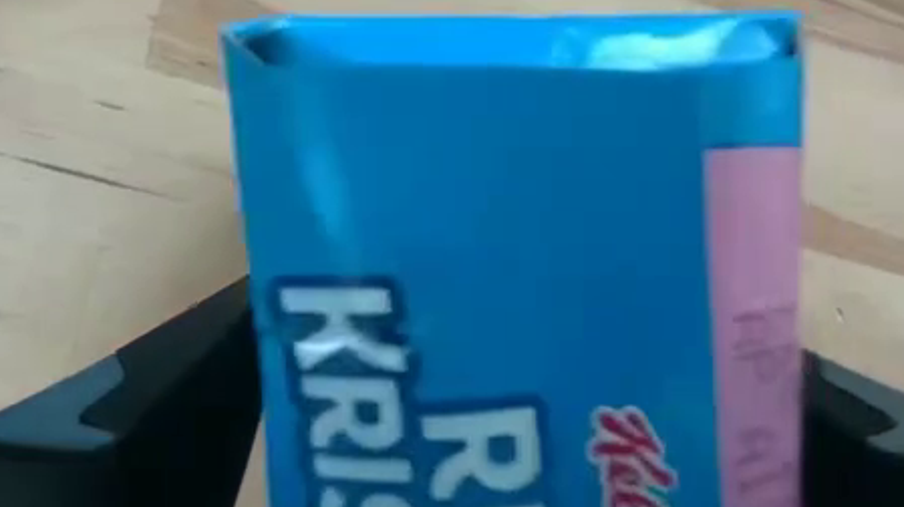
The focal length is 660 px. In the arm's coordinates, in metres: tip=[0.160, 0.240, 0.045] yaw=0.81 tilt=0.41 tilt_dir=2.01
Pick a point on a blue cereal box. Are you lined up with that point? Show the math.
Blue cereal box: pixel (522, 268)
Where the gripper would land: (455, 306)
Error right in the picture ≈ -0.006 m (measured in the arm's xy plane; from this camera angle, the point appears right of the landing spot)
Error up in the picture ≈ 0.011 m
Picture right, in the arm's axes = (cos(yaw), sin(yaw)) = (cos(0.81), sin(0.81)) = (0.689, 0.724)
Picture up, in the arm's axes = (-sin(yaw), cos(yaw)) = (-0.724, 0.689)
Move = error right × picture right + error up × picture up = -0.006 × (0.689, 0.724) + 0.011 × (-0.724, 0.689) = (-0.012, 0.003) m
New position = tip + move = (0.160, 0.240) + (-0.012, 0.003) = (0.148, 0.243) m
Length of the move = √((-0.012)² + 0.003²) = 0.012 m
Lined up (within 0.02 m)? 0.012 < 0.02, so yes
